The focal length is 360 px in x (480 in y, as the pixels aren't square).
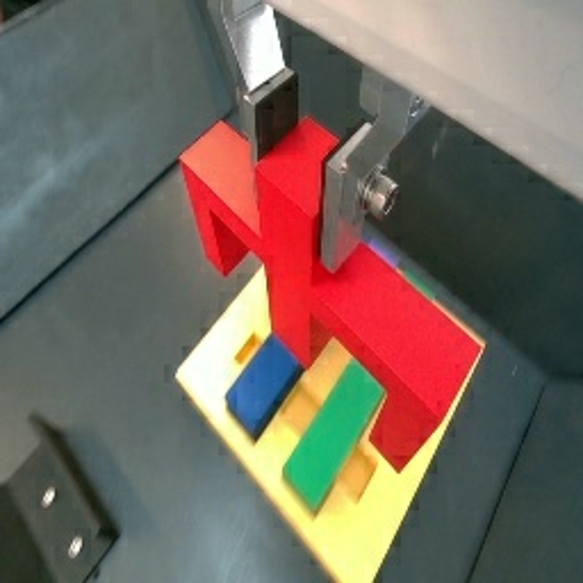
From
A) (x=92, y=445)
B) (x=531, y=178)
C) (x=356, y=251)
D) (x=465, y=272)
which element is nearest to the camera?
(x=356, y=251)

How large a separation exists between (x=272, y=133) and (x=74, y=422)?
37.9 centimetres

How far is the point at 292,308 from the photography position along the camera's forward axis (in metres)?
0.180

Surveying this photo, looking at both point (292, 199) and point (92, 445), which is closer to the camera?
point (292, 199)

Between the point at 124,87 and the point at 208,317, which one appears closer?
the point at 208,317

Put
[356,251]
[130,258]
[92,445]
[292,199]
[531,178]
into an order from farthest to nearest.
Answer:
[130,258] > [92,445] > [531,178] > [356,251] > [292,199]

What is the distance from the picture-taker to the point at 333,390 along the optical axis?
0.326 metres

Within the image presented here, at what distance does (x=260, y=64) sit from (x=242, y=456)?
0.269m

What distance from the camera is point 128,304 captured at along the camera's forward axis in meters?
0.454

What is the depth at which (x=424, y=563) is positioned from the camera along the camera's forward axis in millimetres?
343

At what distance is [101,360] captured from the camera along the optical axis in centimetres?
42.4

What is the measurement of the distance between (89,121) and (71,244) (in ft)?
0.424

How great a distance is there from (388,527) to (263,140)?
277mm

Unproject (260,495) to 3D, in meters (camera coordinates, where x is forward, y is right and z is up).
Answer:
(0.366, -0.025, -0.159)

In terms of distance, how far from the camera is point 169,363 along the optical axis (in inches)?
16.65

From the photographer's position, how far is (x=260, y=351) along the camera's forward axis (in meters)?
0.342

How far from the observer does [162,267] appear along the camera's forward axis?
1.559 feet

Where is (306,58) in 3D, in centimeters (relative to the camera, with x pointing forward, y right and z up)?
(43.8, 2.6, 21.7)

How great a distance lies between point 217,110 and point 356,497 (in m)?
0.474

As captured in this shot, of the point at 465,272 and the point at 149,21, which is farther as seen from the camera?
the point at 149,21

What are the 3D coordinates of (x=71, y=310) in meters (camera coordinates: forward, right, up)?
(0.451, -0.273, -0.019)

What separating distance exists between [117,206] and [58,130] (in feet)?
0.325

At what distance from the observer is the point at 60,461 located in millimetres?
334
